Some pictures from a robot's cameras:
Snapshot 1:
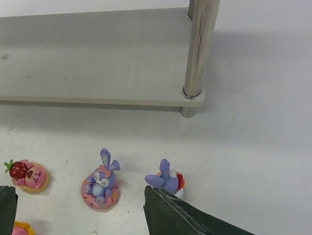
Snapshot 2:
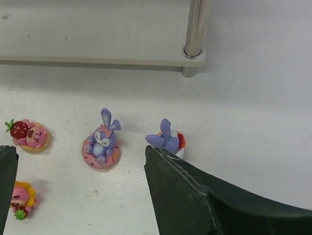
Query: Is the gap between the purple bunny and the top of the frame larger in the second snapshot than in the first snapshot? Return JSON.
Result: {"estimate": "no"}
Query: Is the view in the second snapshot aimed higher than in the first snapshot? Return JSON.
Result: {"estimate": "no"}
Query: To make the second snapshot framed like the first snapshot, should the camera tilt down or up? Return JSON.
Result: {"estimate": "up"}
